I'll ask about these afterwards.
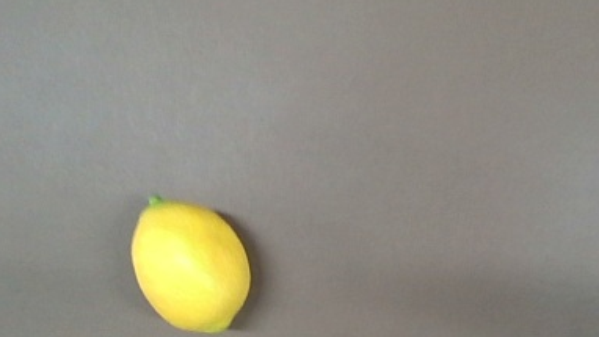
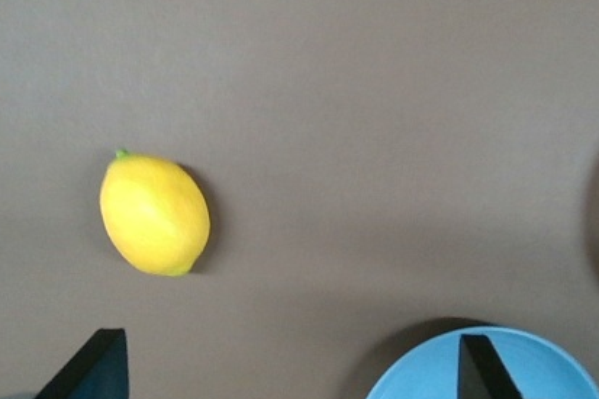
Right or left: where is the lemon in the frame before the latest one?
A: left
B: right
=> A
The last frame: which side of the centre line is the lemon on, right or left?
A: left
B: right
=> A
